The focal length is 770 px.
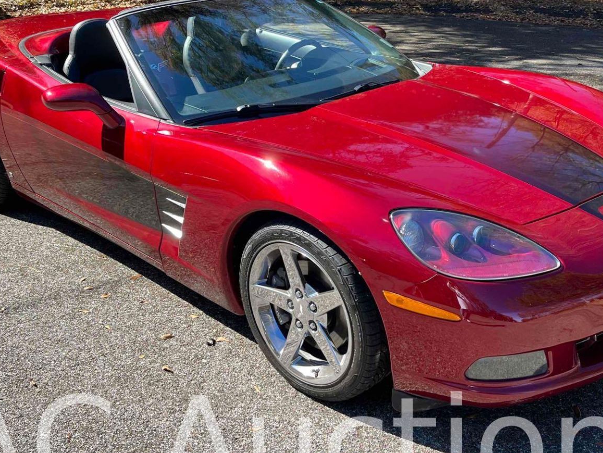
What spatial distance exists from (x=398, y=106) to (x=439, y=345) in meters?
1.22

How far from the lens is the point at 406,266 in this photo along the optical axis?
2.43m

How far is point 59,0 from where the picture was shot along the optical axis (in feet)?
43.9

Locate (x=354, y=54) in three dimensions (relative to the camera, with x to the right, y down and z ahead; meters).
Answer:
(0.26, -0.86, 3.81)

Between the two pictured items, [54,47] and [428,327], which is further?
[54,47]

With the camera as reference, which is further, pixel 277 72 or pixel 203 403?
pixel 277 72

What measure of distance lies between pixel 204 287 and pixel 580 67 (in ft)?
20.7

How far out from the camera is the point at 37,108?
3881 millimetres

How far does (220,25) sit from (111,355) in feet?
5.34

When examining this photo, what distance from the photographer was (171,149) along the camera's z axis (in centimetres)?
316

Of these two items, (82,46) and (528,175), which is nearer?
(528,175)

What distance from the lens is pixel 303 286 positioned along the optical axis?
2.79m

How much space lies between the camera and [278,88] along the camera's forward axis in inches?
134

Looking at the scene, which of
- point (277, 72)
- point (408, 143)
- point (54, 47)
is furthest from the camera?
point (54, 47)

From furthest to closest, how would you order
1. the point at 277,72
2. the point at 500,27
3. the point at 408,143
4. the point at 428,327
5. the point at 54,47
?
the point at 500,27, the point at 54,47, the point at 277,72, the point at 408,143, the point at 428,327

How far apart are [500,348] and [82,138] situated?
217 centimetres

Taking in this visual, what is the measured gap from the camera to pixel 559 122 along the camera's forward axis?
330 cm

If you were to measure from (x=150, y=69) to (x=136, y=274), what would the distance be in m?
1.12

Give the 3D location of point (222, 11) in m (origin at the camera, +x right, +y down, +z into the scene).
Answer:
(-0.40, -1.08, 3.83)

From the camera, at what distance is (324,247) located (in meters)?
2.61

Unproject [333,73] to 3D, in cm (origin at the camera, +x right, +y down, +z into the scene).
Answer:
(15, -73, 361)

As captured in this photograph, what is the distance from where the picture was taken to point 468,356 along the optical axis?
96.4 inches

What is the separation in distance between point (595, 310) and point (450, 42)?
315 inches
